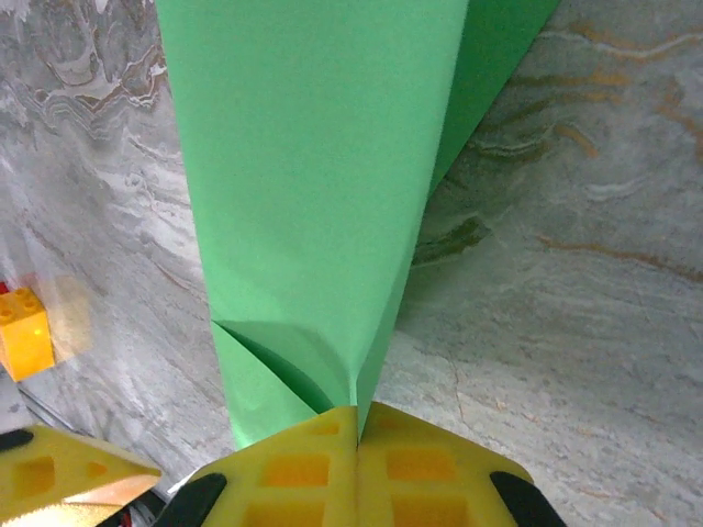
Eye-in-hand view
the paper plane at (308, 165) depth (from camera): 10.3 centimeters
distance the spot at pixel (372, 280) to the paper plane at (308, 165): 3.2 centimeters
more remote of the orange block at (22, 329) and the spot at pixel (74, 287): the orange block at (22, 329)
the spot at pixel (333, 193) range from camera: 10.1 centimeters
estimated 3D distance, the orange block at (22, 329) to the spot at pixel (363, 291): 36.5 centimeters
